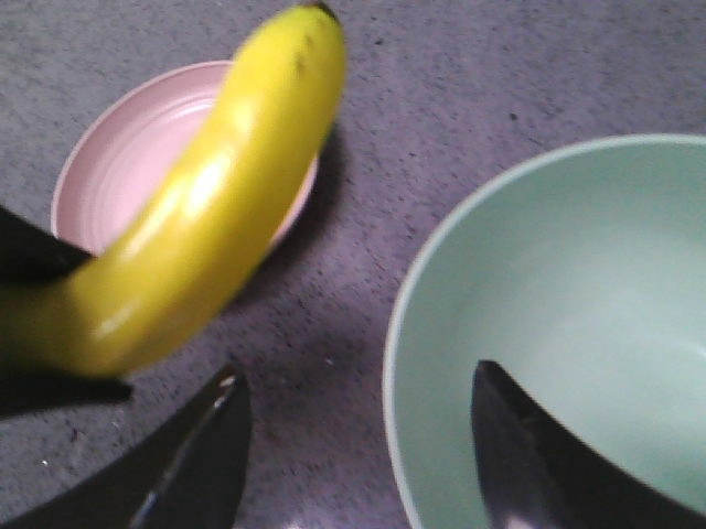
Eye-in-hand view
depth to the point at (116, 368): 7.3 inches.
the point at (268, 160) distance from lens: 6.7 inches.
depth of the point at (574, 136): 13.4 inches.
